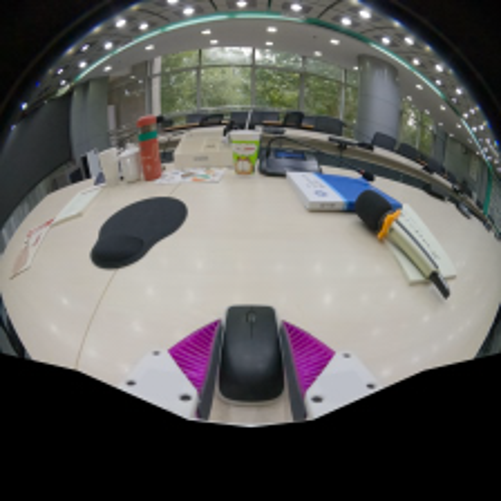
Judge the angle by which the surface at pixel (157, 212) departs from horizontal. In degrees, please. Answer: 0
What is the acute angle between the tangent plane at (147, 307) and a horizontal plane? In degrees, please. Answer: 0
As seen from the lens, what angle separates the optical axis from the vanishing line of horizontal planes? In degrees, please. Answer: 41
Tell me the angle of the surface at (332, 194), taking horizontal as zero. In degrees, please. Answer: 3
